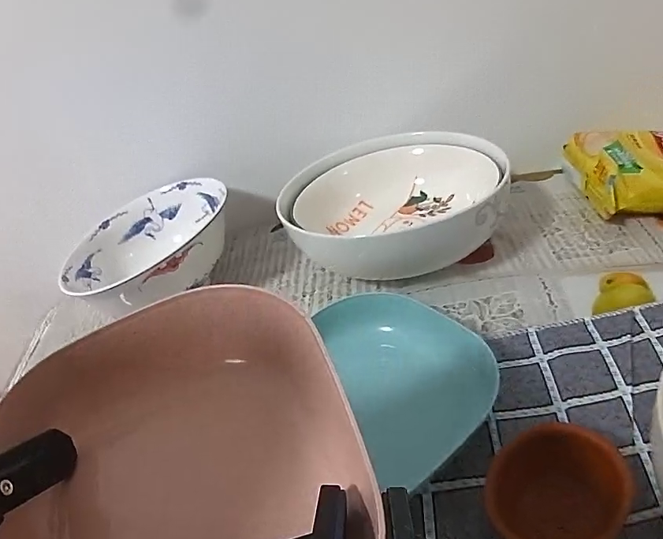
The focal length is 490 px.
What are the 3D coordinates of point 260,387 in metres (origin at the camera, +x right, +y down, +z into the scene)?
(-0.024, 0.039, 0.157)

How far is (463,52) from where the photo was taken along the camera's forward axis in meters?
0.443

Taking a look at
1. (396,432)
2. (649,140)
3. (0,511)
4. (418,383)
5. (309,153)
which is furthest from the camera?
(309,153)

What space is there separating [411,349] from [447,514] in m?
0.116

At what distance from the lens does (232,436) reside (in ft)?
0.489

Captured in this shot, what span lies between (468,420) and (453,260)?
0.140 metres

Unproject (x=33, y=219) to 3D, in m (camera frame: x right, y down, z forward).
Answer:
(-0.377, -0.083, 0.537)

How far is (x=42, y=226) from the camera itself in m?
0.542

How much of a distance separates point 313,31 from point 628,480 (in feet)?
1.464

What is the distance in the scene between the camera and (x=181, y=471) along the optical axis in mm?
144

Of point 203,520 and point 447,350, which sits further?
point 447,350

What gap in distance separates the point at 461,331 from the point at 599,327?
10.1cm

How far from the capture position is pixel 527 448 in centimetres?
21.4

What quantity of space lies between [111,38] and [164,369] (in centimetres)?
42.3

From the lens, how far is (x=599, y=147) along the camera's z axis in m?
0.395

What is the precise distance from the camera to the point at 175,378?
6.64 inches

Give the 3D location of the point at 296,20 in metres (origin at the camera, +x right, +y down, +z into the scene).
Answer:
(-0.036, -0.247, 0.432)

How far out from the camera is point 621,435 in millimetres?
224

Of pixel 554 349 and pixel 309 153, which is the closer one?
pixel 554 349

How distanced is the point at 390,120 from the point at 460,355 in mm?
290

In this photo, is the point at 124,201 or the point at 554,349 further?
the point at 124,201

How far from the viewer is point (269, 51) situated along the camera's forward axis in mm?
449

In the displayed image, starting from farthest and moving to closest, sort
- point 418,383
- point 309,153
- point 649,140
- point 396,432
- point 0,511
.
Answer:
point 309,153 > point 649,140 > point 418,383 > point 396,432 > point 0,511
